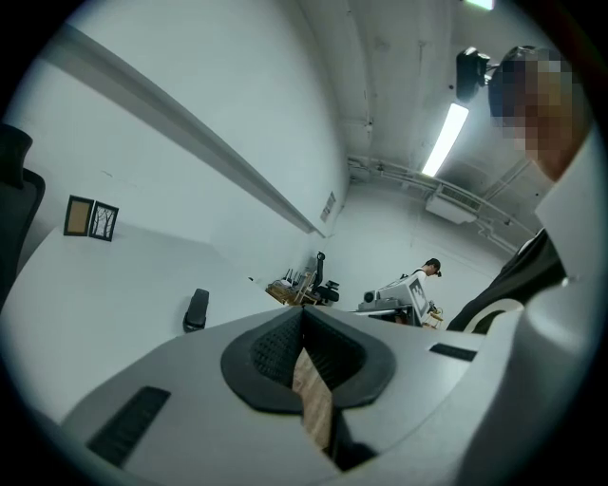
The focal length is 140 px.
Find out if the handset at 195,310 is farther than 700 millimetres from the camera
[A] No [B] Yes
A

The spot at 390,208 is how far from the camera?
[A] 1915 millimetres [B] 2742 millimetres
B

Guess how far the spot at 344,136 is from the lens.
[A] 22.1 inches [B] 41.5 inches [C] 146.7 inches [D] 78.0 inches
D

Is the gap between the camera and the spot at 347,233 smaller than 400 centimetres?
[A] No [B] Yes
B

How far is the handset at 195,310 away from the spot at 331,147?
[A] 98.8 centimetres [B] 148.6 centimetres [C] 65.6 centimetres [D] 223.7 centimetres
D

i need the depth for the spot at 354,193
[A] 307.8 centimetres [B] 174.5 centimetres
A

